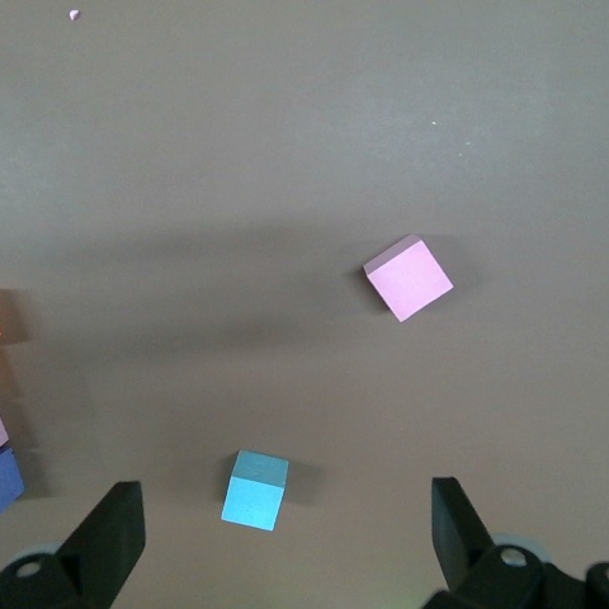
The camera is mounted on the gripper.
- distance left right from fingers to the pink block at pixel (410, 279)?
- Right: 4.0 inches
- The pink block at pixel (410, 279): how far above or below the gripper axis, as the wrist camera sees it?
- Up: 1.9 inches
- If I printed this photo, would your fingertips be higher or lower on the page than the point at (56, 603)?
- Higher
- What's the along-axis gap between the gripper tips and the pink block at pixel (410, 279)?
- 12.8 inches
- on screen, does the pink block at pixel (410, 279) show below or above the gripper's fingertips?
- Above
